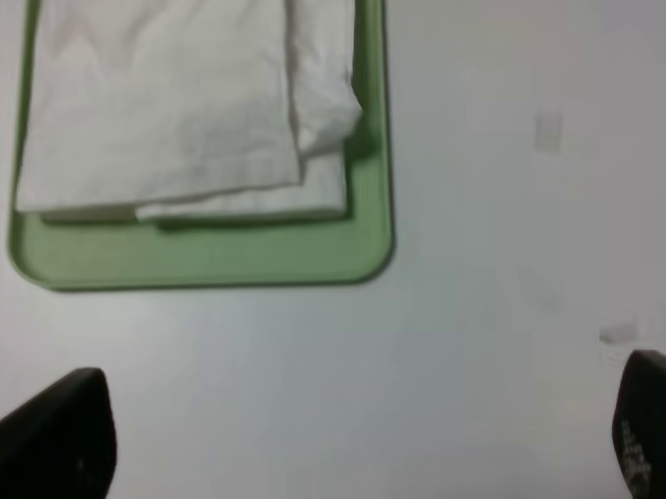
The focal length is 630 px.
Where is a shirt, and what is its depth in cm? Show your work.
Pixel: (178, 104)
Endpoints: (31, 106), (289, 106)
Size in the image = 289 - 31 = 258 px
Physical size ≈ 18.7 cm
Depth = focal length * physical size / size in the image = 630 * 18.7 / 258 = 45.7 cm
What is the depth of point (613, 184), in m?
0.434
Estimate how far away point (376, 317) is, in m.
0.426
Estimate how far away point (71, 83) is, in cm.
45.5
